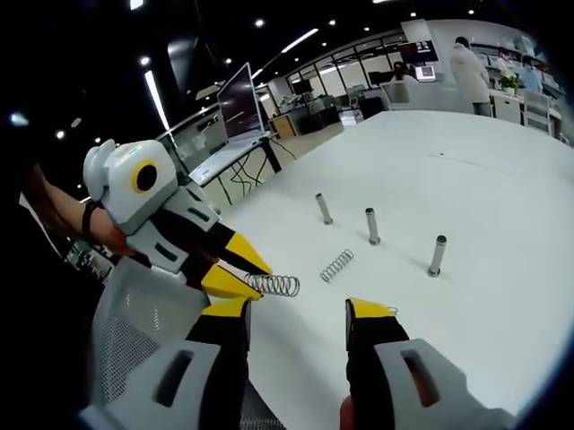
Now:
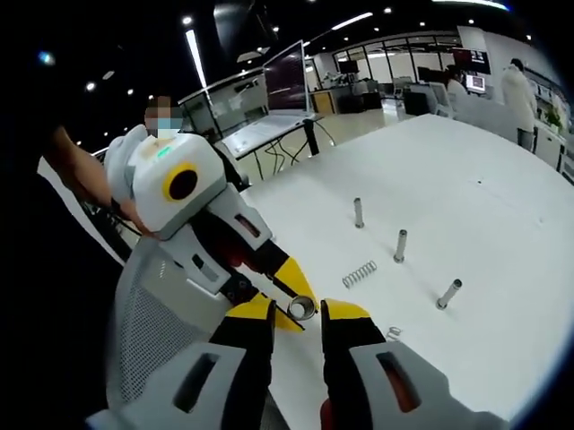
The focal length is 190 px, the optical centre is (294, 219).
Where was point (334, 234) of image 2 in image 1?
[304, 235]
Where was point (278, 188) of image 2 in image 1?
[246, 208]
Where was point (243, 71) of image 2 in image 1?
[203, 108]
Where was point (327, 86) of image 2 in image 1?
[285, 110]
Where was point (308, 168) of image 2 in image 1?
[271, 185]
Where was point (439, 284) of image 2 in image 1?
[425, 252]
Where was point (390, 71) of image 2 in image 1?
[343, 82]
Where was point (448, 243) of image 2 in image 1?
[423, 213]
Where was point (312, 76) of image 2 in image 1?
[269, 103]
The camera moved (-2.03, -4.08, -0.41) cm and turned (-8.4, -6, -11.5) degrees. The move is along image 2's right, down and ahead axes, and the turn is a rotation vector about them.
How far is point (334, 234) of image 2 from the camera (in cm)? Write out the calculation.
In image 1: (304, 235)
Lens distortion: small
With the camera's turn undone = (304, 235) rotated by (8.4, 6, 11.5) degrees = (323, 211)
Disparity in y = 211 - 234 = -23 px
Pixels from centre = 211 - 219 = -8 px
Depth = (focal length · move down - pixels from centre · move ahead) / disparity = (190 · (-4.08) - (-8) · (-0.41)) / (-23) = (-775.2 - 3.28) / (-23) = -778.48 / (-23) = 33.8 cm
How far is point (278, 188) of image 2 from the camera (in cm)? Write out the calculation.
In image 1: (246, 208)
Lens distortion: small
With the camera's turn undone = (246, 208) rotated by (8.4, 6, 11.5) degrees = (272, 173)
Disparity in y = 173 - 188 = -15 px
Pixels from centre = 173 - 219 = -46 px
Depth = (focal length · move down - pixels from centre · move ahead) / disparity = (190 · (-4.08) - (-46) · (-0.41)) / (-15) = (-775.2 - 18.86) / (-15) = -794.06 / (-15) = 52.9 cm
